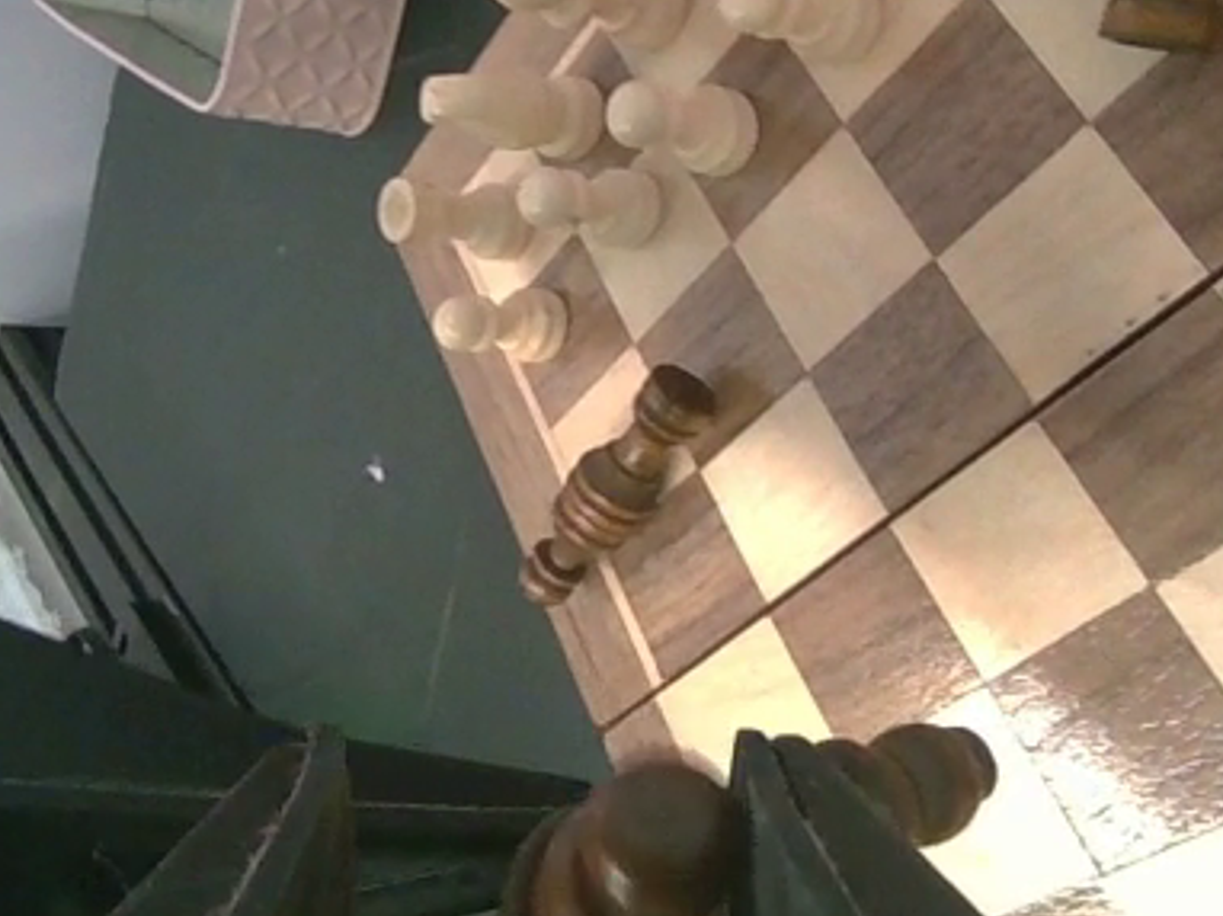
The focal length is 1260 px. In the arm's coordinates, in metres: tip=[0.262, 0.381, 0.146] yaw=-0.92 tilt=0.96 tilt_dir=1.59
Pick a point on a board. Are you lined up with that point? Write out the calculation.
Board: pixel (1115, 459)
Spot straight below the gripper: (1175, 639)
Gap right in the image ≈ -0.008 m
Gap up in the image ≈ 0.025 m
Image right, in the arm's axes = (cos(yaw), sin(yaw)) = (cos(-0.92), sin(-0.92)) = (0.606, -0.796)
Image up, in the arm's axes = (-sin(yaw), cos(yaw)) = (0.796, 0.606)
Move = gap right × image right + gap up × image up = -0.008 × (0.606, -0.796) + 0.025 × (0.796, 0.606) = (0.015, 0.022) m
Target = tip + move = (0.262, 0.381) + (0.015, 0.022) = (0.277, 0.403) m
Length of the move = √(0.015² + 0.022²) = 0.027 m
Lined up (within 0.02 m)? 0.027 ≥ 0.02, so no
